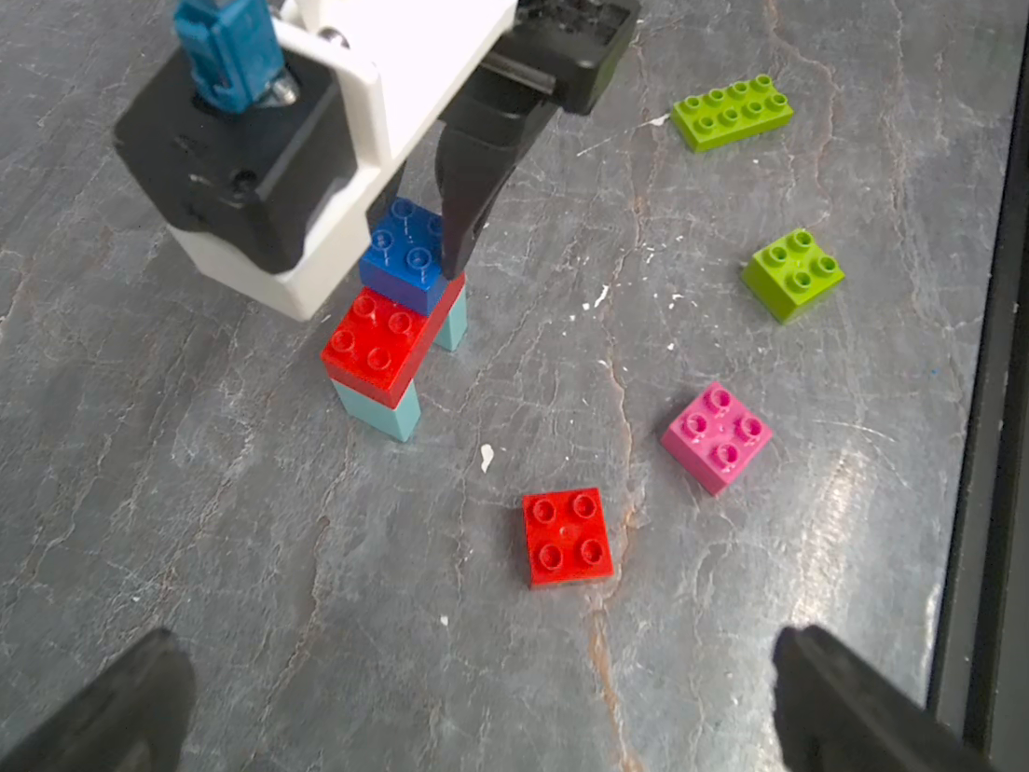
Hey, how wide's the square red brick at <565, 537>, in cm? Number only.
3.2
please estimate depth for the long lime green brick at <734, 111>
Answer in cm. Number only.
36.7
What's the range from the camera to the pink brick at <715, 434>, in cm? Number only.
26.6
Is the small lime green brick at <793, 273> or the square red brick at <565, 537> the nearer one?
square red brick
